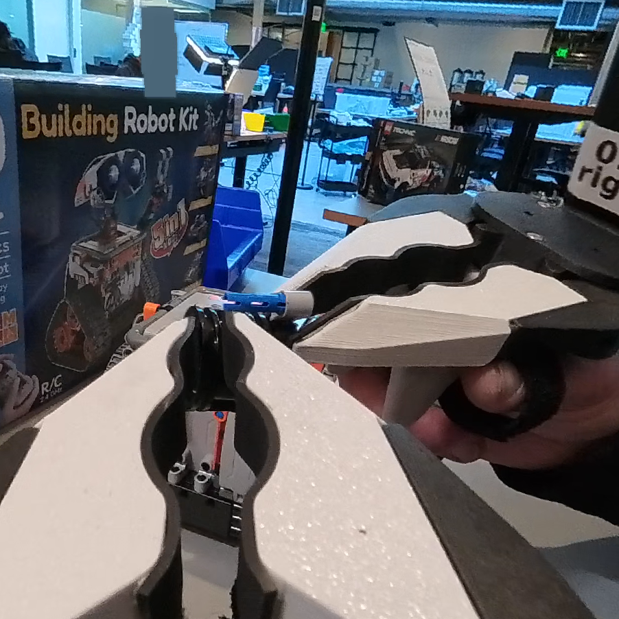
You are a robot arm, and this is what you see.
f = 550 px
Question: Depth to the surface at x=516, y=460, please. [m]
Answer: I'd say 0.272 metres.

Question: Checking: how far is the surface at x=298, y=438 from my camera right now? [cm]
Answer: Roughly 9.1 centimetres.

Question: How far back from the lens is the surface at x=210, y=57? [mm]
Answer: Roughly 3026 millimetres.

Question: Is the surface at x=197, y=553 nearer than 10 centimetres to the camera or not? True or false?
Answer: False.

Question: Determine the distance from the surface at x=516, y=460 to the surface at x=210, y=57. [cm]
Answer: Somewhere around 314.2 centimetres.

